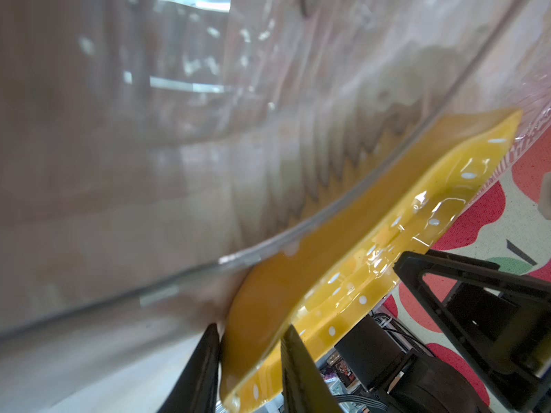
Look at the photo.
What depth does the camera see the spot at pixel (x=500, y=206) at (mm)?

433 mm

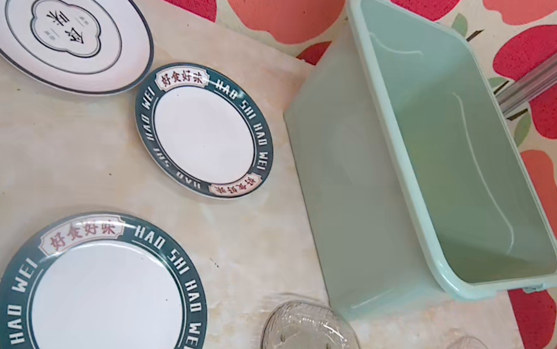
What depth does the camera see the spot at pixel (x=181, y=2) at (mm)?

668 mm

